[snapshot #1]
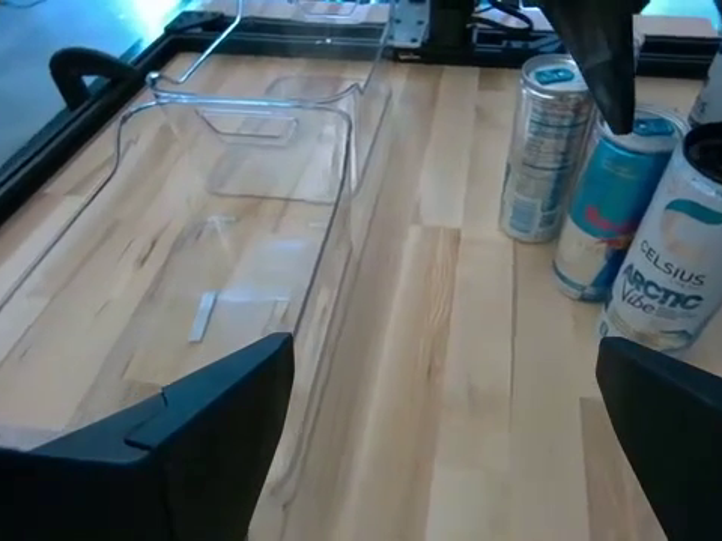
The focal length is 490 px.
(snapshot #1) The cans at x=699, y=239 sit 18.3 cm from the gripper's fingertips.
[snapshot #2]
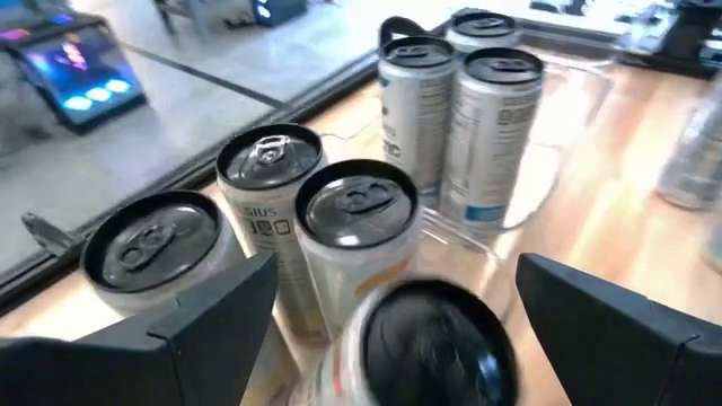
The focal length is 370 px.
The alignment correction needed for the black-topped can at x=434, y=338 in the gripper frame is 1.4 cm to the right and 2.9 cm down.
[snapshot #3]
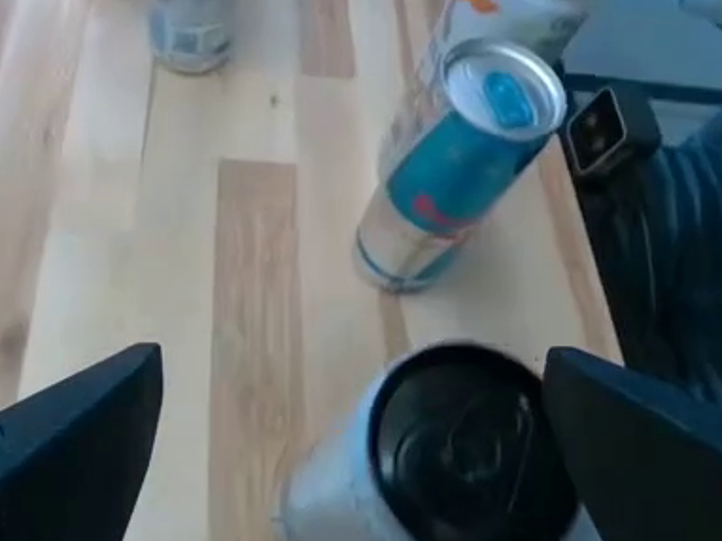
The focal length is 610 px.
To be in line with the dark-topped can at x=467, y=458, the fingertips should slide 2.8 cm to the right.
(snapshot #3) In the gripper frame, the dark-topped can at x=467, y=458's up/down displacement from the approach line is 3.3 cm down.
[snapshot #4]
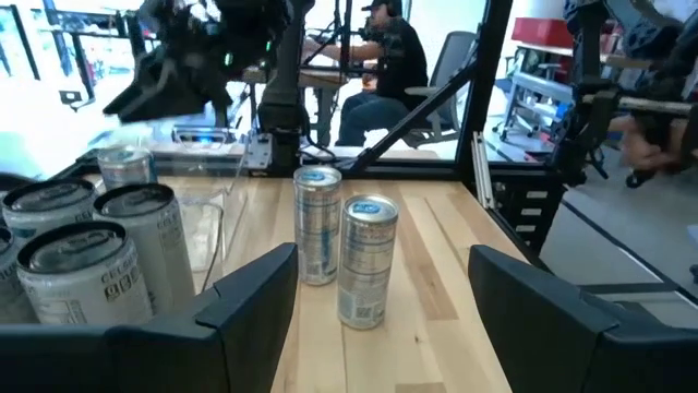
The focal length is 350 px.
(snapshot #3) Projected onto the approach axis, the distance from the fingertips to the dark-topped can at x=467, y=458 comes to 2.0 cm.
